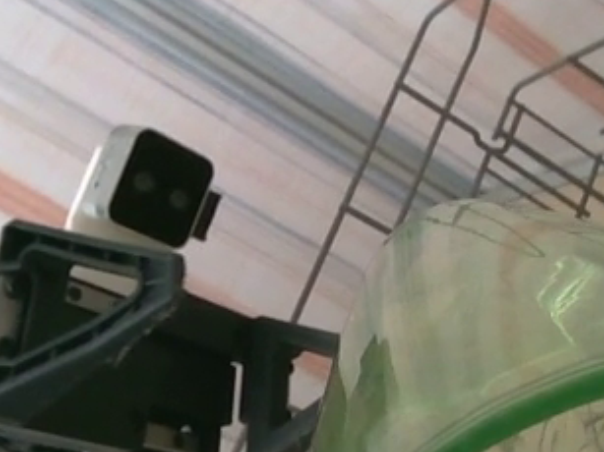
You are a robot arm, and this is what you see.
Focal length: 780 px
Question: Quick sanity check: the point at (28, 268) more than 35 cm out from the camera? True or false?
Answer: False

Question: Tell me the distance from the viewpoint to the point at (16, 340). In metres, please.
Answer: 0.246 m

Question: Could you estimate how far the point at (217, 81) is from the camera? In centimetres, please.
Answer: 88.3 cm

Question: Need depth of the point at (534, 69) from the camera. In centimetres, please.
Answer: 68.4 cm

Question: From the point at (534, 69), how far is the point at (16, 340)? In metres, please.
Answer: 0.556 m

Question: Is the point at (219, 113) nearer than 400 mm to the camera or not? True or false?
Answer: False

